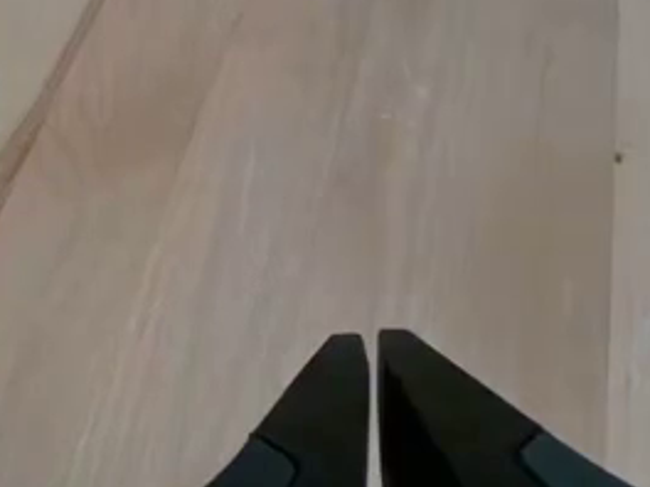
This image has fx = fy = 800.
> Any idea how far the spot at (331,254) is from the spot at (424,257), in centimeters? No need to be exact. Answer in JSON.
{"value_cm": 3}
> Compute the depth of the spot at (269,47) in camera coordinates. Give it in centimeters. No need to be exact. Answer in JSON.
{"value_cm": 28}
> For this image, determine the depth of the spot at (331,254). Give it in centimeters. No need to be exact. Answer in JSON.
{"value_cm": 24}
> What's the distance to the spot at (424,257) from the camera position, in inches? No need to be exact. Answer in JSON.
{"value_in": 10}
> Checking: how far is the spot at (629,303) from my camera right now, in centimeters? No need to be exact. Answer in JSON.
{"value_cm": 25}
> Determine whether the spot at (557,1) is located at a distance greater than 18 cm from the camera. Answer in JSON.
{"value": true}
